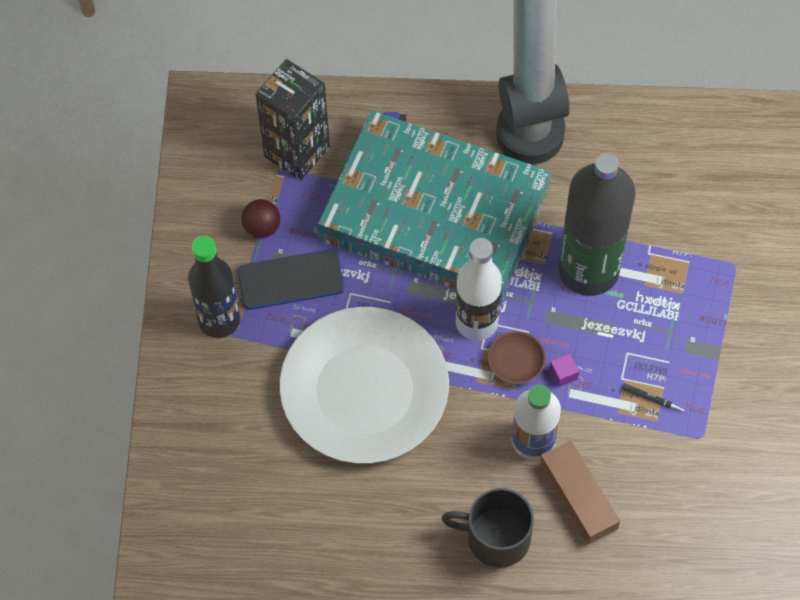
What's the as-the-crow-flies distance from the bottle seen at x=478, y=293 to the phone seen at x=290, y=279?
1.0 feet

Determine whether point x=514, y=140 is located at a distance greater than 3.9 feet from the camera. Yes or no?
yes

What's the 3D distance point x=477, y=74 to the plate seen at x=364, y=385?
Just about 4.6 feet.

If I'm looking through this camera, how far away is the plate seen at x=364, y=385?
9.3 feet.

Find the depth of point x=613, y=236.
Around 9.0 feet.

Please determine how far apart point x=496, y=71 and point x=613, y=236 are.
roughly 4.7 feet

Tell me the distance from the camera to the bottle seen at x=478, y=293.
Close to 9.0 feet.

What's the depth to the phone seen at x=290, y=279?
The camera is 9.5 feet from the phone seen at x=290, y=279.

